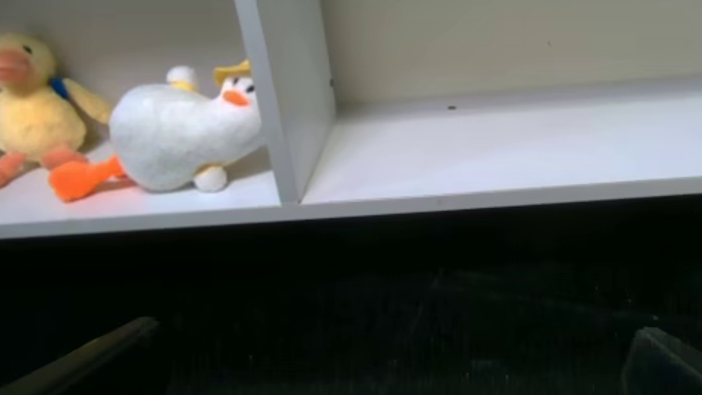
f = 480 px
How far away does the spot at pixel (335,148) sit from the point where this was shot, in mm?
401 millimetres

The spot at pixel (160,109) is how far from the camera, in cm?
34 centimetres

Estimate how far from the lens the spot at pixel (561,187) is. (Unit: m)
0.30 metres

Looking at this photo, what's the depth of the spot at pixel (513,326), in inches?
13 inches

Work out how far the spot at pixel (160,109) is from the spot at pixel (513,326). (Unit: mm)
282 millimetres

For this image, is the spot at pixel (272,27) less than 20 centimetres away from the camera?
Nope

